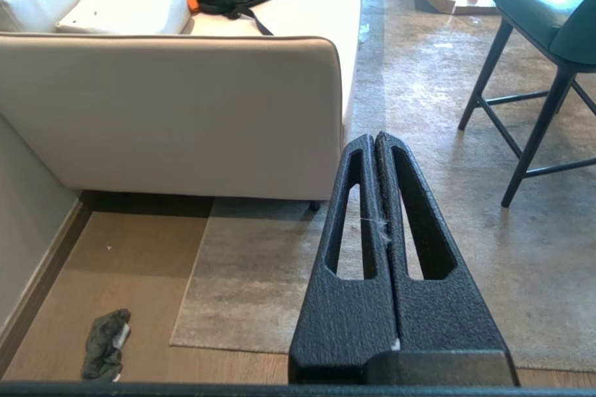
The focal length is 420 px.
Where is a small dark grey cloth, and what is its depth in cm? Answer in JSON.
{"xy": [106, 344], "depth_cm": 108.0}
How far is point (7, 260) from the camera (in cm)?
107.9
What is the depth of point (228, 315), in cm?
114.8
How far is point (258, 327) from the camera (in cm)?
112.6
